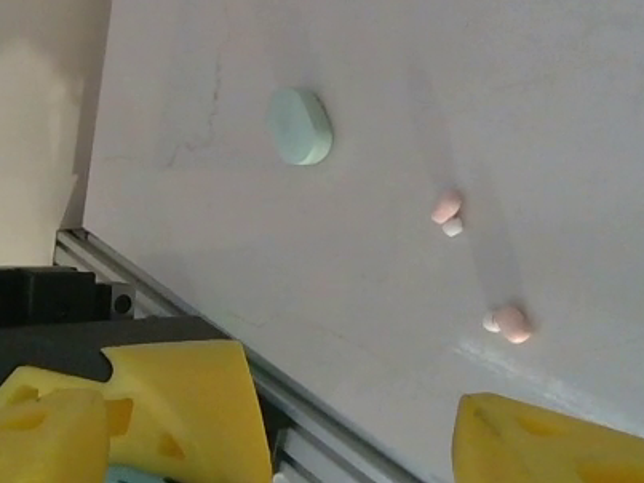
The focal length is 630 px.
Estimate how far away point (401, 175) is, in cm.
41.4
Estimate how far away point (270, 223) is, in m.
0.505
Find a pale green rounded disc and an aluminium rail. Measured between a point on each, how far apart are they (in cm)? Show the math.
Pale green rounded disc: at (302, 125), depth ≈ 44.5 cm
Aluminium rail: at (317, 413), depth ≈ 47.6 cm
Offset across the image ≈ 21.5 cm
Depth offset = 47.6 - 44.5 = 3.1 cm
Total distance = √(offset across the image² + depth offset²) = √(21.5² + 3.1²) = 21.7 cm
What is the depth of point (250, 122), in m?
0.519
